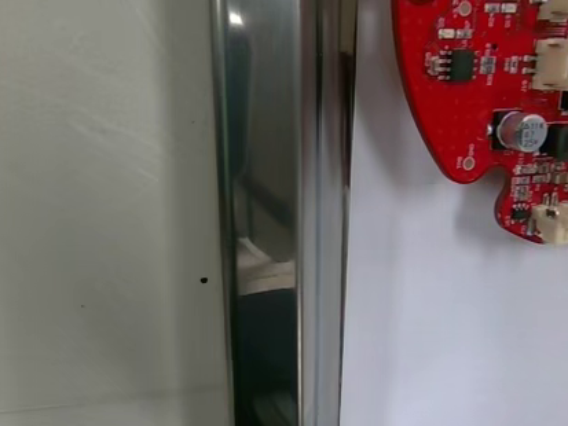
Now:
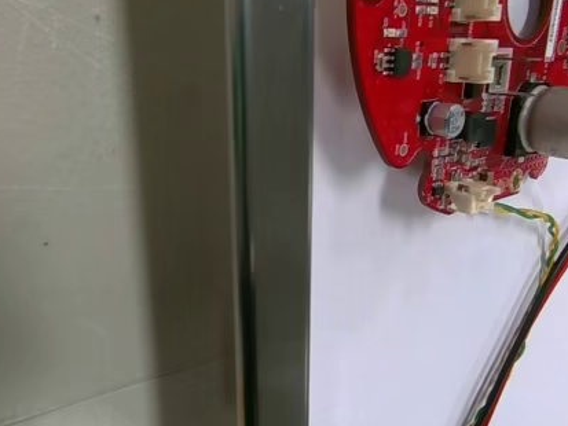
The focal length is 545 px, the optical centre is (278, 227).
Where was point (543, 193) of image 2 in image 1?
out of view
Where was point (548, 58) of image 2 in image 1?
out of view
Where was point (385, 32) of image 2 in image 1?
moved
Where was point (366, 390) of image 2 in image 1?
out of view
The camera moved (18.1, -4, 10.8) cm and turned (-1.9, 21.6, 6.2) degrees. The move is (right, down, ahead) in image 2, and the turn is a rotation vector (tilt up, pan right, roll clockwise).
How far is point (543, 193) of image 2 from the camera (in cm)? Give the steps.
In image 1: out of view, so can't triangulate
Estimated depth ≈ 15.3 cm
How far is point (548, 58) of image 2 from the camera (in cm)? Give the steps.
In image 1: out of view, so can't triangulate
Estimated depth ≈ 12.6 cm
